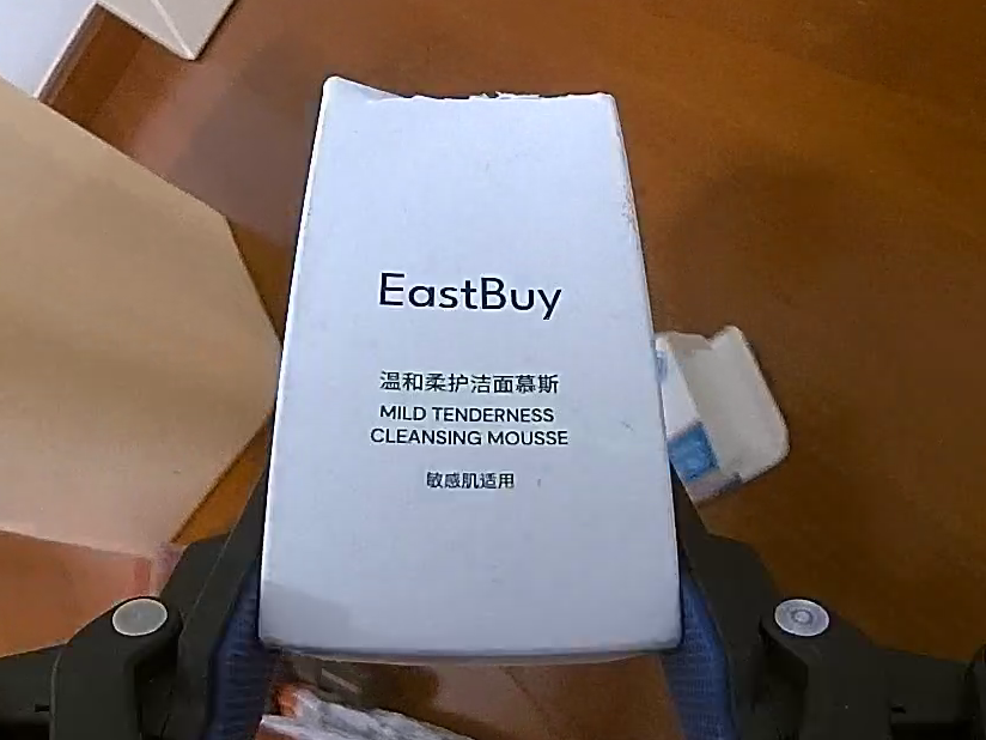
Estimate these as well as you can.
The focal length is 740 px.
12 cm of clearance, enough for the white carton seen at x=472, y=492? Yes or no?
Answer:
Yes.
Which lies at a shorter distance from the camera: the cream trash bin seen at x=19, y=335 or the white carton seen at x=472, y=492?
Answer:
Should be the white carton.
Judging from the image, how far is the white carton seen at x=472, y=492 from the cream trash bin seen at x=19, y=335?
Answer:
I get 260 mm.
